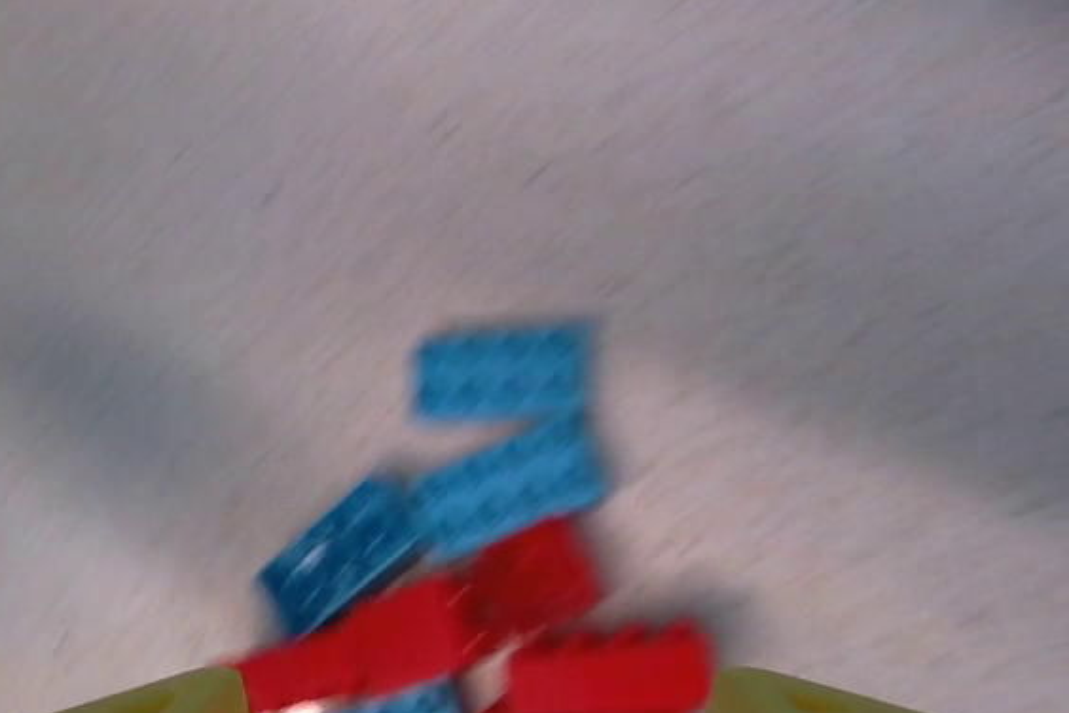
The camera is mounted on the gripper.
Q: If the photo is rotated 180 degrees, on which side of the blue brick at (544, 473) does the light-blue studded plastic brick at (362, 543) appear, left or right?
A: right
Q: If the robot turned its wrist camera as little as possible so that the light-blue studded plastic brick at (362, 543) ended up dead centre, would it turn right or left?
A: left
